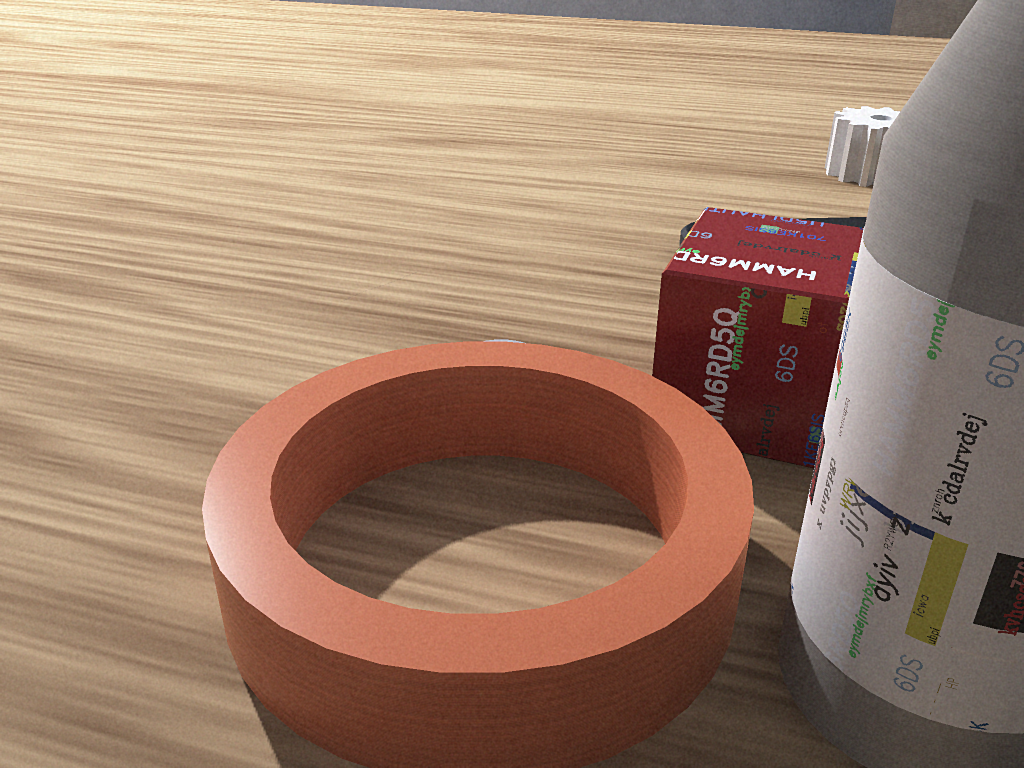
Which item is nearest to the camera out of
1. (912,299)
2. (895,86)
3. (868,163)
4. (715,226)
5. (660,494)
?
(912,299)

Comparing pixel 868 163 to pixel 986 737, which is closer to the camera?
pixel 986 737

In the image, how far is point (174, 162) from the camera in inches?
16.11

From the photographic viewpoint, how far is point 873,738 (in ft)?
0.465

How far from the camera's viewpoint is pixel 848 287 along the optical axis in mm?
196

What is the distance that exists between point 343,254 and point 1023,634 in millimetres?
247

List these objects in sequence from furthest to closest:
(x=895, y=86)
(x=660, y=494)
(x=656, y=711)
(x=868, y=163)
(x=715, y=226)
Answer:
(x=895, y=86) → (x=868, y=163) → (x=715, y=226) → (x=660, y=494) → (x=656, y=711)

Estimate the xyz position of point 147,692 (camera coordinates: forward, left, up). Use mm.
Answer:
(158, 61, -52)

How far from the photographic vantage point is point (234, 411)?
0.234 meters

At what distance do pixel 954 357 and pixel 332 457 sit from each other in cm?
12.6

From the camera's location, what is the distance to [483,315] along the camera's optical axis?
11.07 inches

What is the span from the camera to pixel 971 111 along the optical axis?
0.344 ft

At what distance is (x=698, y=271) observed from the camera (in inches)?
7.98

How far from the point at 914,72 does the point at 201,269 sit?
46.1 cm

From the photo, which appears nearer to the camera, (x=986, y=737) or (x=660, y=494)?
(x=986, y=737)

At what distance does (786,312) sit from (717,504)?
0.054 meters

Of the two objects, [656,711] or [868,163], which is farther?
[868,163]

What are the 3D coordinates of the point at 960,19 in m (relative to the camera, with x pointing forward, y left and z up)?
(2.325, -1.113, 0.905)

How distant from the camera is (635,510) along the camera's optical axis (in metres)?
0.201

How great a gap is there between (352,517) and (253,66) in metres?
0.457

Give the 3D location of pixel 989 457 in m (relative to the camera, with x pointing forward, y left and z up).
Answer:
(0.113, -0.058, -0.009)

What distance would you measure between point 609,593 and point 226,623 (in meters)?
0.066

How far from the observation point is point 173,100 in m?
0.503
